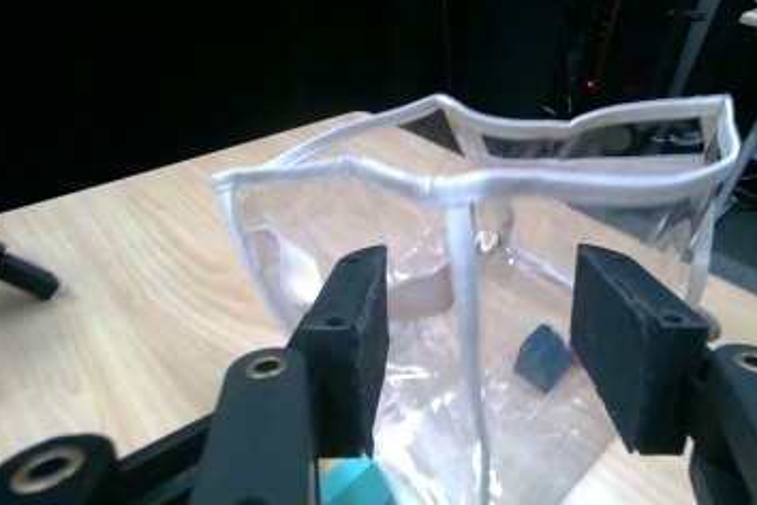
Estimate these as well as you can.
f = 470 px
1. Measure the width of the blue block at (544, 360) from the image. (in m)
0.04 metres
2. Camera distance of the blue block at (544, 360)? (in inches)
13 inches
